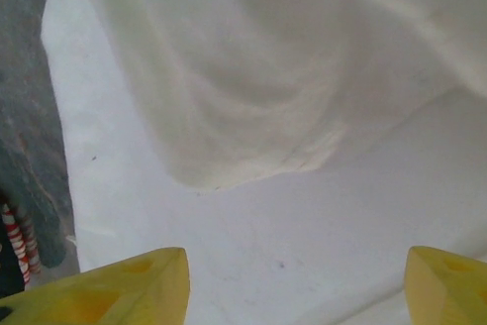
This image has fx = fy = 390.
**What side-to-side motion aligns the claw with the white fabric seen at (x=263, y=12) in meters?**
Left 0.010 m

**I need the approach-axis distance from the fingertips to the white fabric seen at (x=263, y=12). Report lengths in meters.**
Roughly 0.053 m

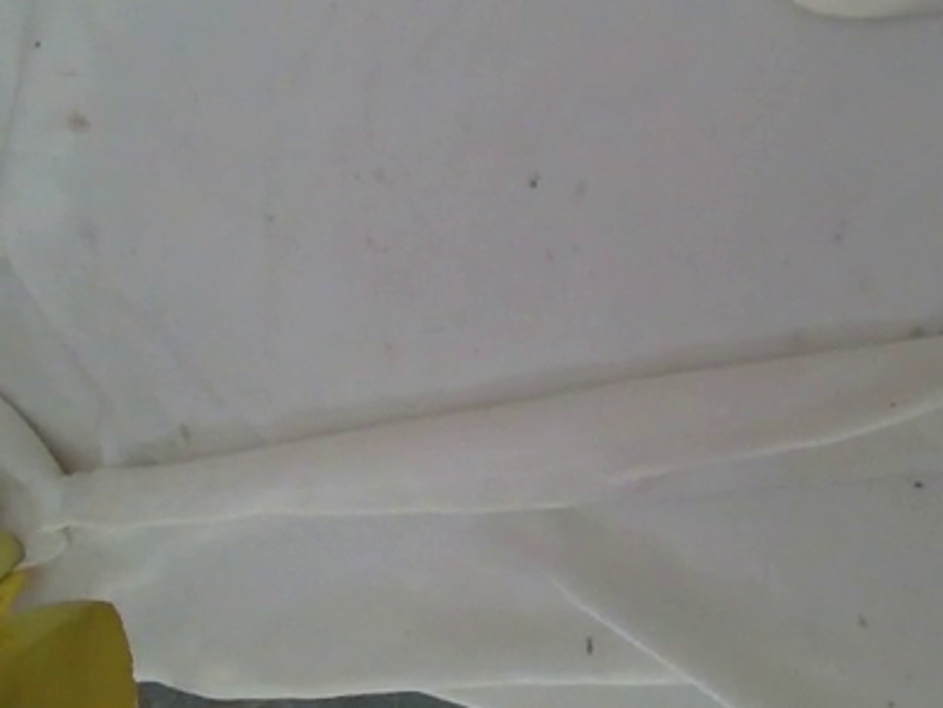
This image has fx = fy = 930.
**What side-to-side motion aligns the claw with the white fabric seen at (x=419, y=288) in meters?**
Left 0.049 m

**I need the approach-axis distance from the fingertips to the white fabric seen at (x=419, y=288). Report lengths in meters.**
Roughly 0.172 m

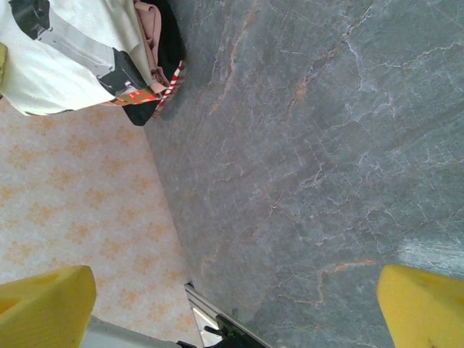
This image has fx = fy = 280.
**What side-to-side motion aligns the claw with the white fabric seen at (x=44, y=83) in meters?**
Left 0.270 m

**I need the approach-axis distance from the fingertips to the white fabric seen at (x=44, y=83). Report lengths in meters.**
Roughly 0.344 m

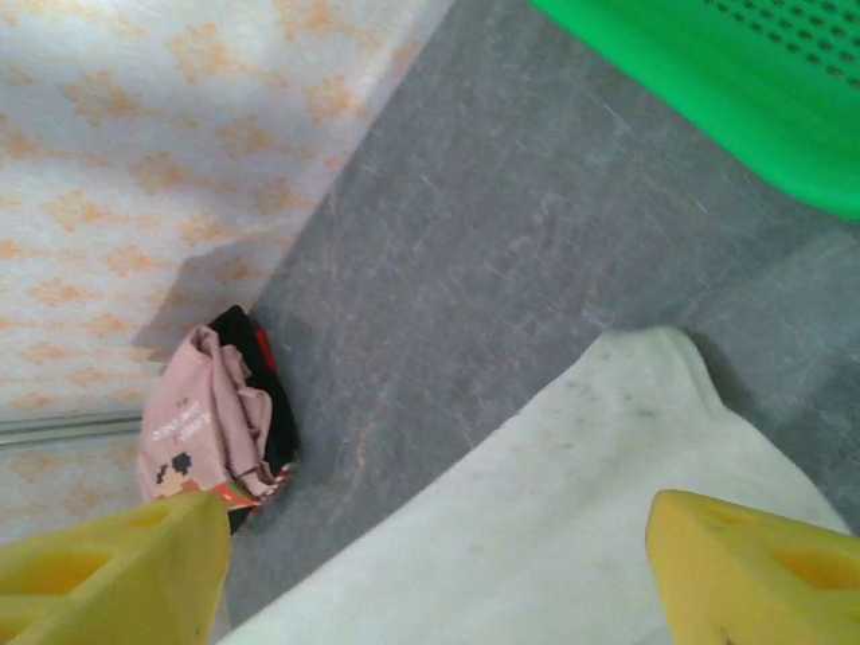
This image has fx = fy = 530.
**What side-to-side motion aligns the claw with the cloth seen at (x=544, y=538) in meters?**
Right 0.060 m

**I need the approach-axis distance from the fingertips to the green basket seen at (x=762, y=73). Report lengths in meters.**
Roughly 0.223 m

